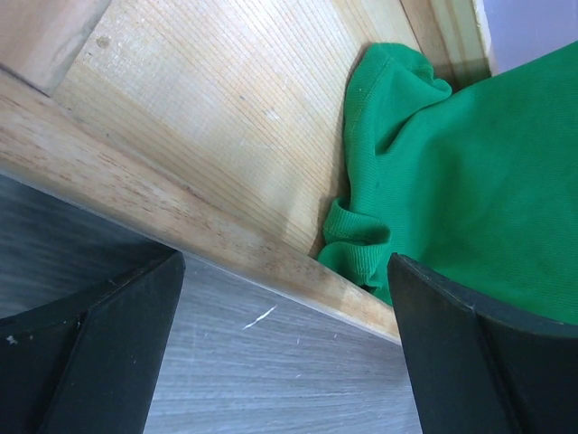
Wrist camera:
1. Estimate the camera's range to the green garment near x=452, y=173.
25.2 cm
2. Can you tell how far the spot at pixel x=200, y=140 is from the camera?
15.0 cm
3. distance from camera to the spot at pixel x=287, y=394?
22.0 cm
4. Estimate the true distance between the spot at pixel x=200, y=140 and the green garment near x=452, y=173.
18.5 cm
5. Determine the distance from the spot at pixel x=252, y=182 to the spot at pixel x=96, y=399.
11.3 cm
